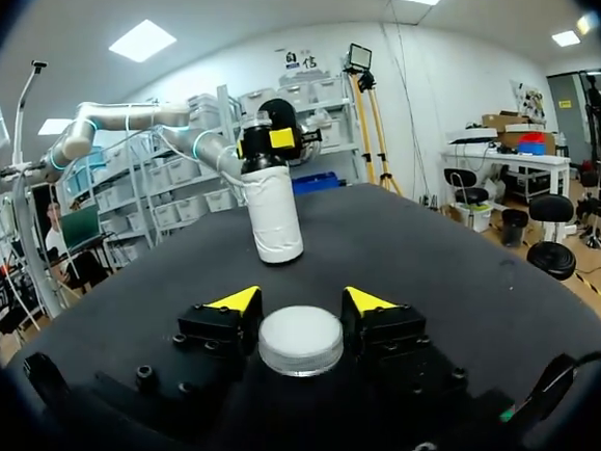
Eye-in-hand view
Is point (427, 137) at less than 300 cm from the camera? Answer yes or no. Yes
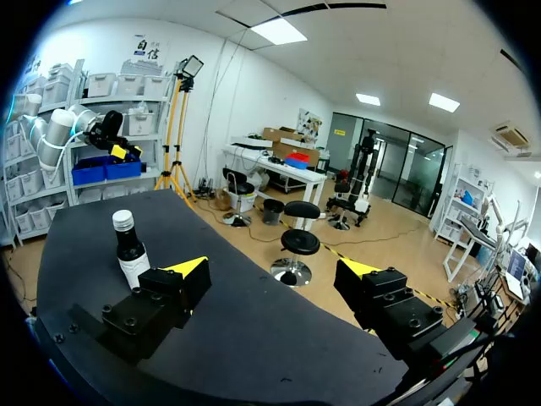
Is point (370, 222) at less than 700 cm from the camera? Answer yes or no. Yes
